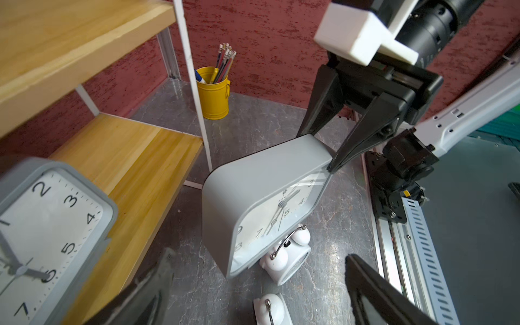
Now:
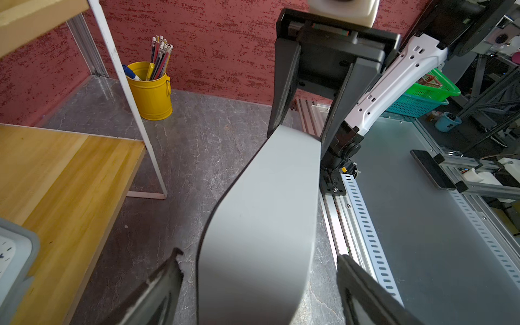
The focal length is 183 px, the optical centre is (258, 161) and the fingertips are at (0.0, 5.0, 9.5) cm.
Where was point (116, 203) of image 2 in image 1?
[175, 189]
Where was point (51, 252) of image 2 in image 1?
[124, 221]
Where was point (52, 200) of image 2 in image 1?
[130, 178]
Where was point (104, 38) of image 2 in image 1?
[183, 46]
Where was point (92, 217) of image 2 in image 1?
[155, 198]
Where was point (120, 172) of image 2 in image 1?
[181, 162]
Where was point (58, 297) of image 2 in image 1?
[124, 259]
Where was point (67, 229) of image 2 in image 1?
[137, 205]
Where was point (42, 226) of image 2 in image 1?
[121, 198]
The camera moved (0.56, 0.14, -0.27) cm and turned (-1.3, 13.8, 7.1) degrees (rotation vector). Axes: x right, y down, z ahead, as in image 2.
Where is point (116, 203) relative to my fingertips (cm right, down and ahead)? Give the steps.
In image 1: (175, 189)
Lens distortion: small
Without the rotation = (175, 189) rotated by (1.3, -13.8, -7.1) degrees = (119, 203)
Shift in x = 119 - 116 = 3 px, too small to triangulate
Depth by eye ≈ 22.3 cm
Right of the camera ≈ -17.3 cm
Down from the camera ≈ 4.8 cm
From the fingertips = (right, down, depth) - fingertips = (-17.3, 4.8, 22.3) - (0.0, 5.0, 9.5) = (-17.3, -0.2, 12.8) cm
Between the fingers? no
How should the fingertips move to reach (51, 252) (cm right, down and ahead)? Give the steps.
In image 1: (124, 221)
Lens distortion: small
Without the rotation = (124, 221) rotated by (1.3, -13.8, -7.1) degrees = (53, 253)
Shift in x = 53 - 51 = 2 px, too small to triangulate
Depth by eye ≈ 18.2 cm
Right of the camera ≈ -20.7 cm
Down from the camera ≈ 8.6 cm
From the fingertips = (right, down, depth) - fingertips = (-20.7, 8.6, 18.2) - (0.0, 5.0, 9.5) = (-20.7, 3.6, 8.7) cm
Between the fingers? no
